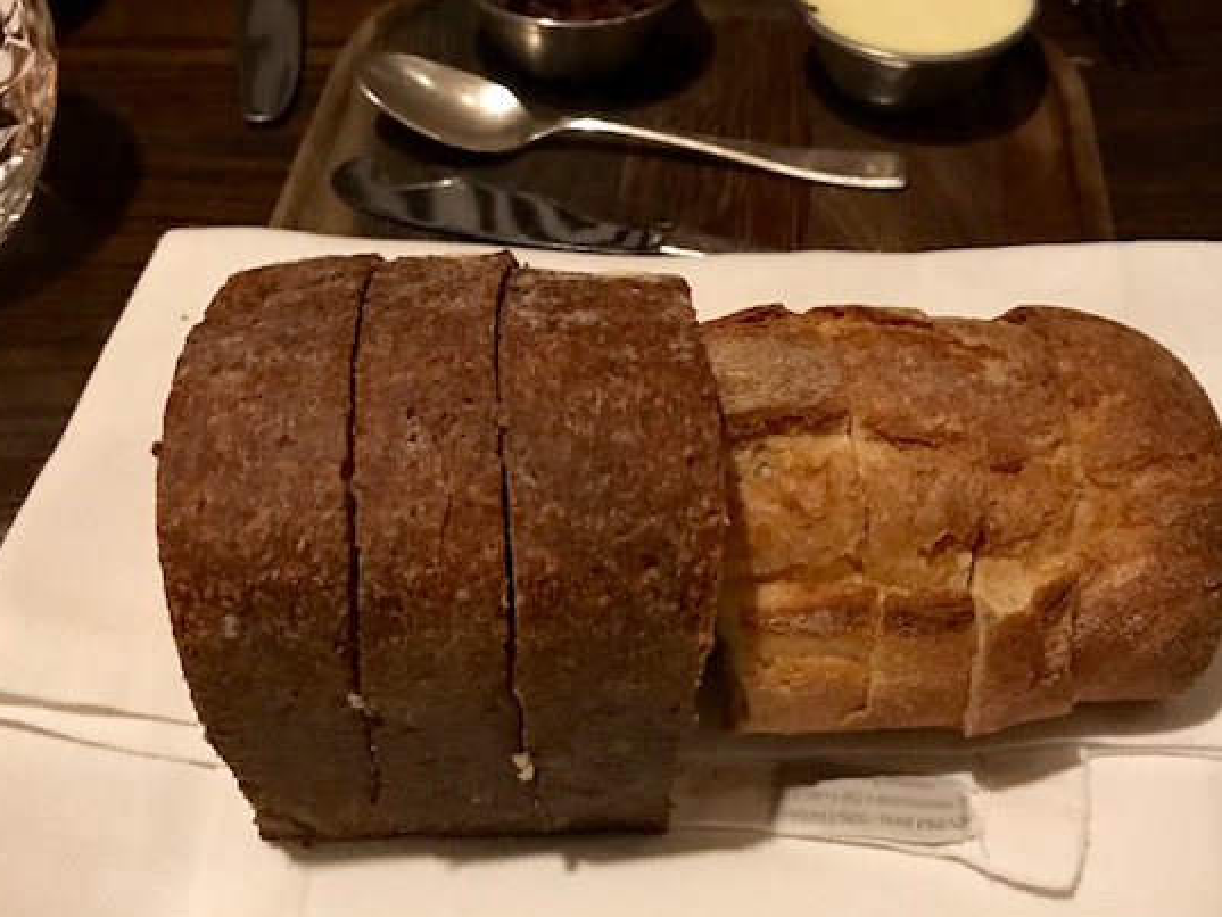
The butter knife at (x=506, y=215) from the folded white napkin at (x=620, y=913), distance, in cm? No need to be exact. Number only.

20

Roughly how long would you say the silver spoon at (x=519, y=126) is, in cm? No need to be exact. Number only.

15

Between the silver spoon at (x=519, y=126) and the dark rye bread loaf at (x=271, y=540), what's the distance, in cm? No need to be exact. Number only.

22

